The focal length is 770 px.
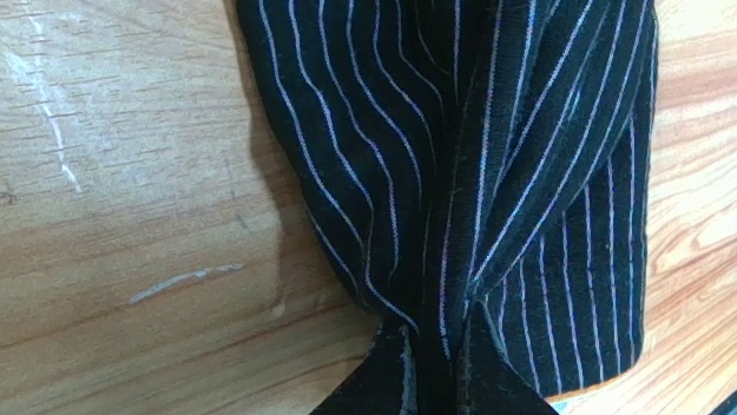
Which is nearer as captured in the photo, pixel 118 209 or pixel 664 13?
pixel 118 209

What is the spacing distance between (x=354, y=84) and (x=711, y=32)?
0.135 m

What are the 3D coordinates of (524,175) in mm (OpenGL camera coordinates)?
(27, 6, -130)

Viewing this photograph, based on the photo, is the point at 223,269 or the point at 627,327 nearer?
the point at 223,269

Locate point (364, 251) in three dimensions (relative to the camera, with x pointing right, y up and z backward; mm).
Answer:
(0, -7, -128)

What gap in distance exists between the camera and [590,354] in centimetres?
16.6

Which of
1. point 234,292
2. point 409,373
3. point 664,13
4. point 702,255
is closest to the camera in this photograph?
point 409,373

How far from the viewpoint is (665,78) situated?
201mm

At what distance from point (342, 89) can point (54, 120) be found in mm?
43

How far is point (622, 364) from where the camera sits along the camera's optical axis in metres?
0.173

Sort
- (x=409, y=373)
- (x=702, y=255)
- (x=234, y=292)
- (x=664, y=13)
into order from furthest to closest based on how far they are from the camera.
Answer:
(x=702, y=255)
(x=664, y=13)
(x=234, y=292)
(x=409, y=373)

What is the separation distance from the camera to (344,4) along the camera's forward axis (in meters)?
0.124

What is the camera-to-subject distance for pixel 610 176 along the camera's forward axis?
0.156 m

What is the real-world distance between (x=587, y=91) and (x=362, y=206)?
0.047 meters

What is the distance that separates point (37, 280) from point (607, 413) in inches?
6.63

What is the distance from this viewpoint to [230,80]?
0.395ft

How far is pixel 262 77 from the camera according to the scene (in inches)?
4.79

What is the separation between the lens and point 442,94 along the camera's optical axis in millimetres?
131

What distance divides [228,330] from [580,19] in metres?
0.080

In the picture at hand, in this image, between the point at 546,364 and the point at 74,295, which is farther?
the point at 546,364

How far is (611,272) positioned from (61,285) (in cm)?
10.8

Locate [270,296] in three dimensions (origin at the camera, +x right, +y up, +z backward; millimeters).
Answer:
(-16, -15, -134)

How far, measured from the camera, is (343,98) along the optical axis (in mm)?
126
